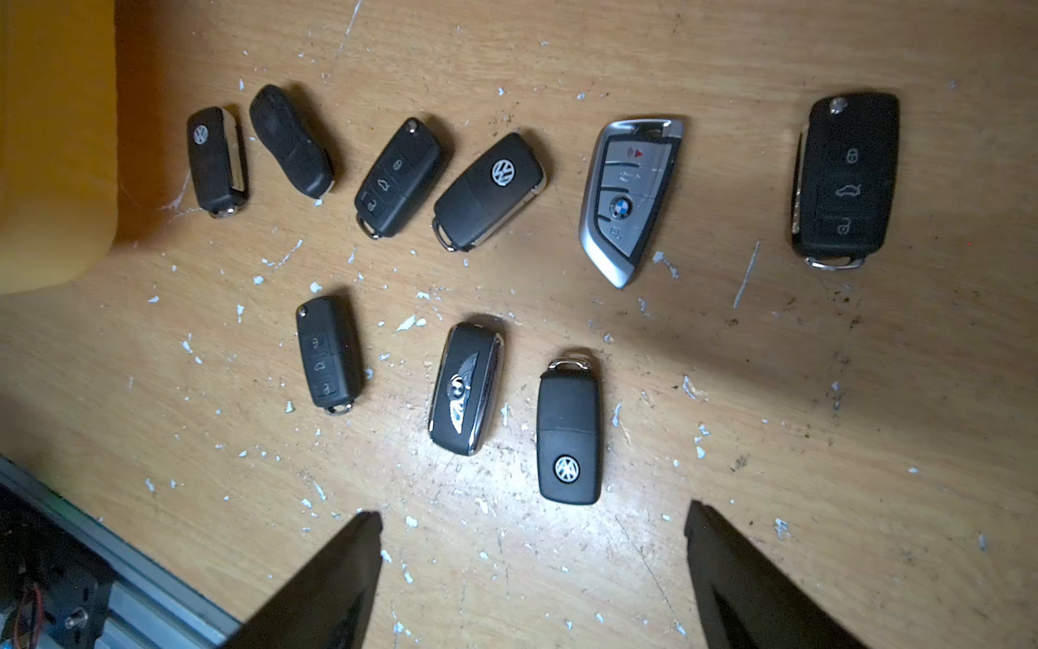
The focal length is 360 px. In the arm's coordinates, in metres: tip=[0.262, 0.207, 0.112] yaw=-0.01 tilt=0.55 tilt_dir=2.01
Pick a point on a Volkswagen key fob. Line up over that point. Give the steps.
Volkswagen key fob: pixel (568, 438)
Going straight down, the gripper lands at: (572, 436)
Offset right in the picture ≈ -0.001 m
Offset up in the picture ≈ -0.001 m
Picture right, in the arm's axes = (cos(yaw), sin(yaw)) = (cos(-0.01), sin(-0.01)) = (1.000, -0.010)
Picture up, in the arm's axes = (-sin(yaw), cos(yaw)) = (0.010, 1.000)
Move = offset right × picture right + offset up × picture up = -0.001 × (1.000, -0.010) + (-0.001) × (0.010, 1.000) = (-0.001, -0.001) m
Target = tip + move = (0.262, 0.207) + (-0.001, -0.001) = (0.261, 0.206) m
Distance to move = √((-0.001)² + (-0.001)²) = 0.001 m
Lined up before moving (within 0.02 m)? 0.001 < 0.02, so yes
